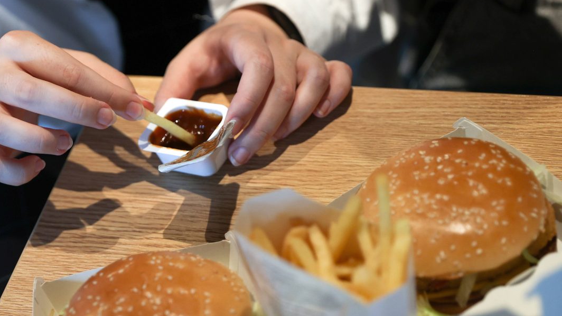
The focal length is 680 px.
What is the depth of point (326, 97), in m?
0.541
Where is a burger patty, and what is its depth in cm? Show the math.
Pixel: (483, 282)
Endpoints: (429, 301), (555, 249)
Size in pixels = sqrt((555 - 429)^2 + (301 - 249)^2) = 136 px
Physical size: about 7.8 cm
Distance from the camera = focal length * physical size / size in pixels = 680 * 7.8 / 136 = 39.0 cm
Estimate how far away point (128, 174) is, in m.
0.541
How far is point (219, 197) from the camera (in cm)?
50.7
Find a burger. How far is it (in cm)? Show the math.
Pixel: (464, 217)
Endpoints: (400, 152), (521, 271)
Size in pixels = sqrt((521 - 400)^2 + (271 - 152)^2) = 170 px
Physical size: about 9.6 cm
Distance from the camera = focal length * physical size / size in pixels = 680 * 9.6 / 170 = 38.4 cm
